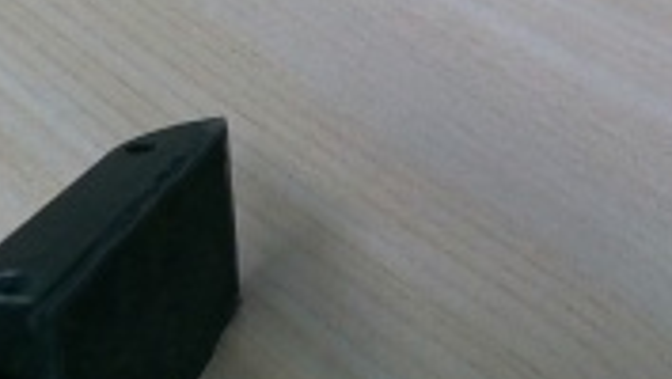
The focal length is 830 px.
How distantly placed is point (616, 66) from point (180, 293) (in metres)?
0.066

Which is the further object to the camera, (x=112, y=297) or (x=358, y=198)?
(x=358, y=198)

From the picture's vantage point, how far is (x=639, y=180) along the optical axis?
0.103m

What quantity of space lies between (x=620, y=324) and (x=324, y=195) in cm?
4.1

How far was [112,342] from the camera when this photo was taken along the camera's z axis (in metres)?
0.069

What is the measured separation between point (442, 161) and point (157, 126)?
0.128 ft

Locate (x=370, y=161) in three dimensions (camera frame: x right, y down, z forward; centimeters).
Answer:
(0.5, -0.4, 11.0)

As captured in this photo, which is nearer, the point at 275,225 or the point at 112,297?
the point at 112,297

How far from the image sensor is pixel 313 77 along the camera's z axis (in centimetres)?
11.7

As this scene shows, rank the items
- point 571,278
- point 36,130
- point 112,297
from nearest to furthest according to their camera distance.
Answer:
point 112,297 → point 571,278 → point 36,130

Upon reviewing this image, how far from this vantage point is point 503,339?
0.098 m

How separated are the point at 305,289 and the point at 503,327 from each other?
24 mm

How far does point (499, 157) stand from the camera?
10.7 centimetres

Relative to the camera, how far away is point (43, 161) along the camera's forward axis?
11.9 cm

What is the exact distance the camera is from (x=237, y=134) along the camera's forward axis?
0.378 feet

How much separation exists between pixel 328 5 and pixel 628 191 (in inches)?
2.01

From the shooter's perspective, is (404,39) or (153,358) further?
(404,39)

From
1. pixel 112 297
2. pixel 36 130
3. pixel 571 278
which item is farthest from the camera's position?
pixel 36 130

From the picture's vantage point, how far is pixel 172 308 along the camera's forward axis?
78 millimetres

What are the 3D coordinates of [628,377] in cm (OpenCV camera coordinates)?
(3.4, 2.2, 9.4)

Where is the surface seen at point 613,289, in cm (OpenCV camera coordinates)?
(3.4, 1.2, 9.8)

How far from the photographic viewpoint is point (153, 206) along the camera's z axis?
0.073 meters
